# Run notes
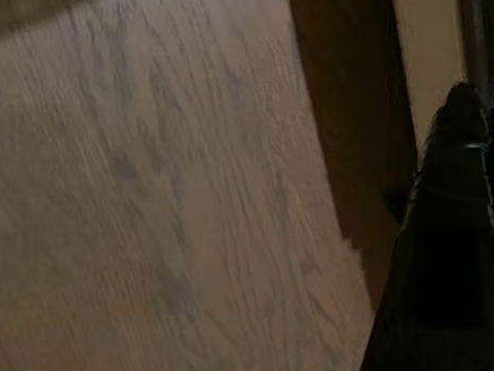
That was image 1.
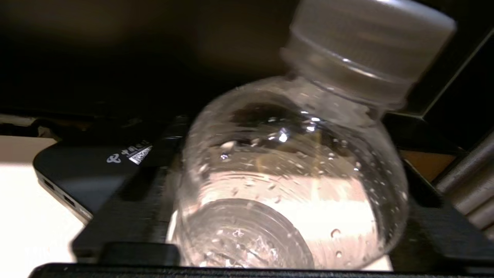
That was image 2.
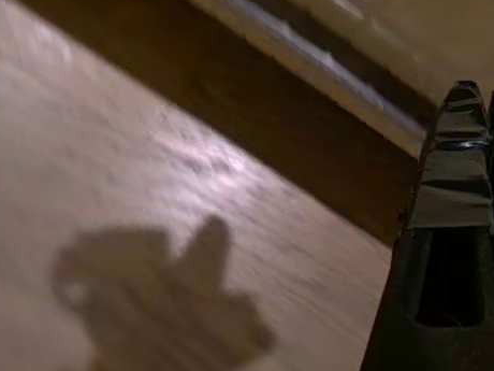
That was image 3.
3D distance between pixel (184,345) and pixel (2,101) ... 0.221 m.
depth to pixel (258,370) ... 0.557 m.
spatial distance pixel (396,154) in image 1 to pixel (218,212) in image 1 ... 0.175 m.
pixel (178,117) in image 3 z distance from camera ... 0.561 m.
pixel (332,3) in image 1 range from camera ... 0.590 m.
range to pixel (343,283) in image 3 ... 0.562 m.
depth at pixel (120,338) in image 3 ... 0.554 m.
